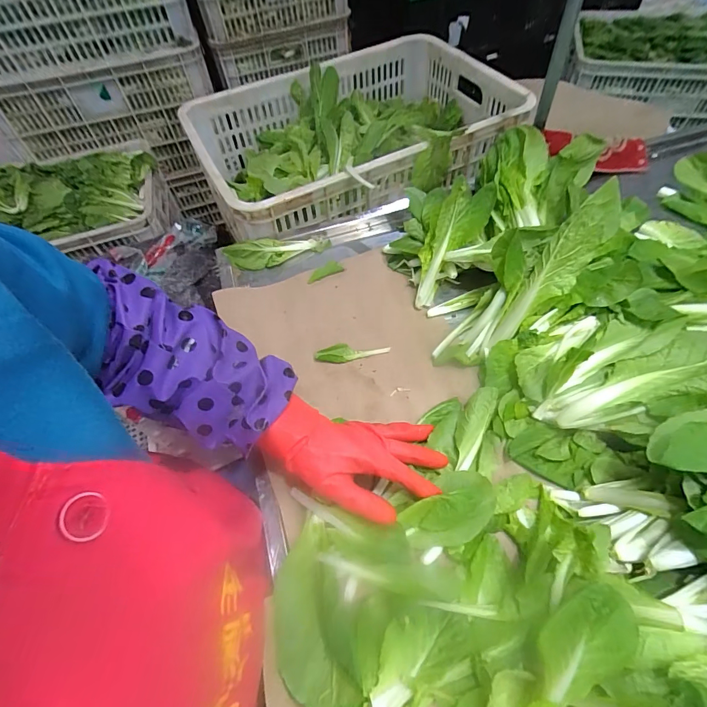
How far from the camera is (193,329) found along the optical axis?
35.6cm

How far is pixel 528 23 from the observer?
1380 millimetres

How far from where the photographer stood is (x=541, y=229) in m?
0.503

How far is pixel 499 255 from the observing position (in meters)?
0.490

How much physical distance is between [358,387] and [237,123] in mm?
713

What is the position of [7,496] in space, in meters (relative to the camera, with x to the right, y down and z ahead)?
(-0.128, 0.053, 0.149)

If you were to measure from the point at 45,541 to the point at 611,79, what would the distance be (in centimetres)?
156.8

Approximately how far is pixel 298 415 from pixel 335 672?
0.701 ft

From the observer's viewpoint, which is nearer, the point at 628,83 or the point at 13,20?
the point at 13,20

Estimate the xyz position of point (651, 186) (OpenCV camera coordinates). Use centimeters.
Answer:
(49.7, -27.9, 67.0)

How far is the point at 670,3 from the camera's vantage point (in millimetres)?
1541

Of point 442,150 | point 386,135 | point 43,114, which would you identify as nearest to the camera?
point 442,150

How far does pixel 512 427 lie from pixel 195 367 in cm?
34.5

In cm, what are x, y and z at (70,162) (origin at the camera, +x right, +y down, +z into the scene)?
(-73.0, -49.3, 103.8)

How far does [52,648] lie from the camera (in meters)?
0.148

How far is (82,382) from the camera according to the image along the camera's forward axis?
0.636 feet

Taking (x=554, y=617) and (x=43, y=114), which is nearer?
(x=554, y=617)

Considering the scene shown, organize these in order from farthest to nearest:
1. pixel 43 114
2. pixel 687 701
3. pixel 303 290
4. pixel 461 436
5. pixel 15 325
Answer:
pixel 43 114
pixel 303 290
pixel 461 436
pixel 687 701
pixel 15 325

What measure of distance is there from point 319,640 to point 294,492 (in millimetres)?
128

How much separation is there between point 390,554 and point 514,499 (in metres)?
0.134

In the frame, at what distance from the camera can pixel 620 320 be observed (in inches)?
18.80

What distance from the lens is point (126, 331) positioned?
0.998 feet
